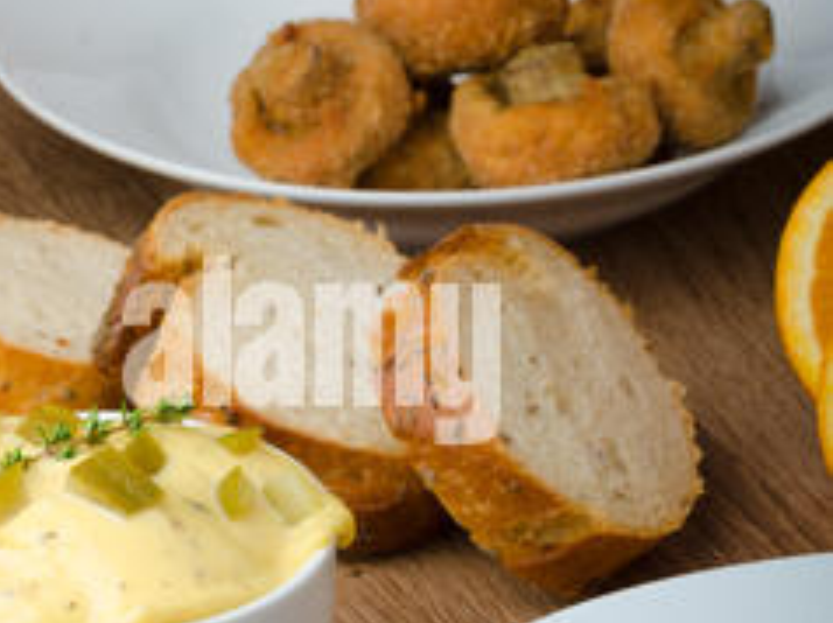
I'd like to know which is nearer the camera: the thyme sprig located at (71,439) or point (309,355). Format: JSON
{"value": "thyme sprig located at (71,439)"}
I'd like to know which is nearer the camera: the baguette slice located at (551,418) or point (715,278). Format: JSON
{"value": "baguette slice located at (551,418)"}
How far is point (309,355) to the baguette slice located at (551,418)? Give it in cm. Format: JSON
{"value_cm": 7}
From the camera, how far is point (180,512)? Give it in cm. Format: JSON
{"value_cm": 69}
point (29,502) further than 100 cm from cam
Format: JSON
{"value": false}
